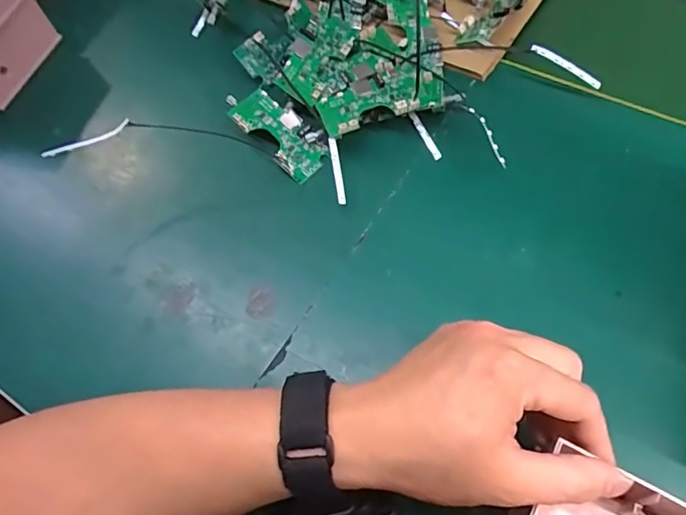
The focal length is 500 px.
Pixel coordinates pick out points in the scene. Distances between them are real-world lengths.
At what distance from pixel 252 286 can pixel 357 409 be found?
14.3 centimetres

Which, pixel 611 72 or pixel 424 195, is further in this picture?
pixel 611 72

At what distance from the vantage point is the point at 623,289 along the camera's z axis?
32.5 cm

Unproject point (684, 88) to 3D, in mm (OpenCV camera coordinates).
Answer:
(310, -153, 442)

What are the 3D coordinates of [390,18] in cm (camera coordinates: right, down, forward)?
(4.2, -21.1, 44.1)

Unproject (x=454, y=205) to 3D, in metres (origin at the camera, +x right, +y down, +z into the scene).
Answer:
(0.083, -0.039, 0.368)

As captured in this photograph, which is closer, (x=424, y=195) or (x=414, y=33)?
(x=424, y=195)

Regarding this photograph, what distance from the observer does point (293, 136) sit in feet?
1.324

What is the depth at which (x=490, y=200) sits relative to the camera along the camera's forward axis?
36.3cm

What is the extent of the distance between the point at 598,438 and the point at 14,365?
50.2 cm

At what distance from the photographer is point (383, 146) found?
0.403 metres

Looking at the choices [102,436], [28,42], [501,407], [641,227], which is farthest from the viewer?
[28,42]

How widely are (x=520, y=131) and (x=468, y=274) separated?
0.434ft

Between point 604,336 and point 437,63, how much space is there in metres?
0.260

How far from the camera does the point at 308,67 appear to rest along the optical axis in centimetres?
41.5

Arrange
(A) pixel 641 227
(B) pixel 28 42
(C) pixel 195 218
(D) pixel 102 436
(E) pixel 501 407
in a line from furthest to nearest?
(B) pixel 28 42
(C) pixel 195 218
(A) pixel 641 227
(D) pixel 102 436
(E) pixel 501 407

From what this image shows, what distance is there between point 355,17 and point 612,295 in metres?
0.324

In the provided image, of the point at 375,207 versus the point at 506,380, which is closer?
the point at 506,380

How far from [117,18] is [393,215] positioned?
369 millimetres

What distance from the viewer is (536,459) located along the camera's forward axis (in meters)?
0.230

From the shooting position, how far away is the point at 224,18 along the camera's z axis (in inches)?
18.92

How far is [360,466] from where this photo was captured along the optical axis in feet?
0.757

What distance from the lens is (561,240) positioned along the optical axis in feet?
1.124
